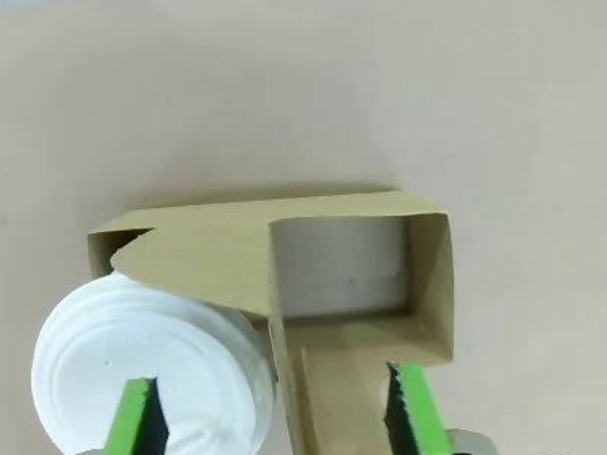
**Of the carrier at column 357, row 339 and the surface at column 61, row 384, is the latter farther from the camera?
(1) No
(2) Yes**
(1)

